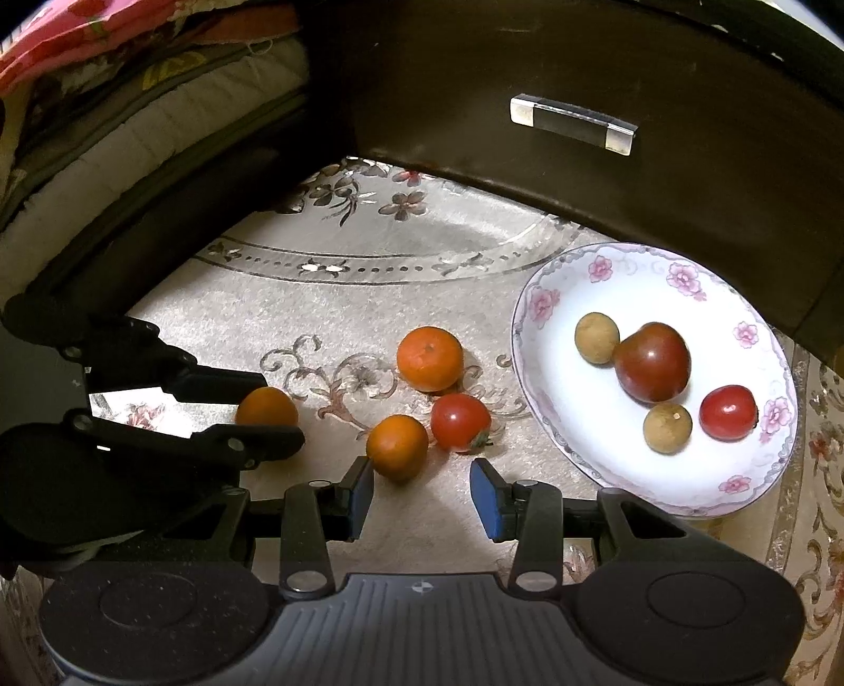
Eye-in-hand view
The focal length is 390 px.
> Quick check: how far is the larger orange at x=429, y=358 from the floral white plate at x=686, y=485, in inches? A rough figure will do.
Approx. 6 in
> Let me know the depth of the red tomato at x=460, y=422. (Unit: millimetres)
Approx. 181 mm
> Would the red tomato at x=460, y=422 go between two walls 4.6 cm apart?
Yes
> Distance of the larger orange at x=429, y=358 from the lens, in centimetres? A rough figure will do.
Approx. 20 cm
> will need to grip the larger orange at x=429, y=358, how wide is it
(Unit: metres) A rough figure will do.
Approx. 0.04 m
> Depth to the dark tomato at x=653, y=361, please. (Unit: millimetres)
Approx. 170 mm
